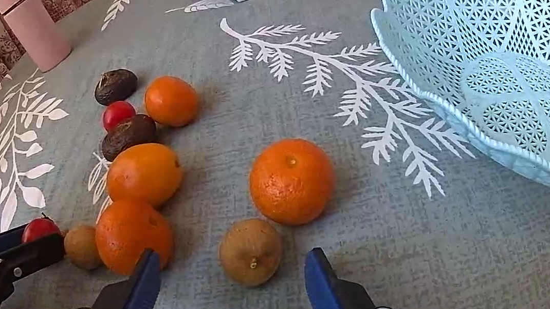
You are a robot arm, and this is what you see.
camera to the small brown fruit seen at (252, 244) distance pls
A: 8 inches
B: 5 inches
B
I'd like to know the width of the small brown fruit seen at (252, 244).
A: 2 inches
B: 1 inch
B
From this vantage point, how far off is the orange seen at (292, 174)?
A: 14 inches
B: 8 inches
C: 23 inches
D: 5 inches
D
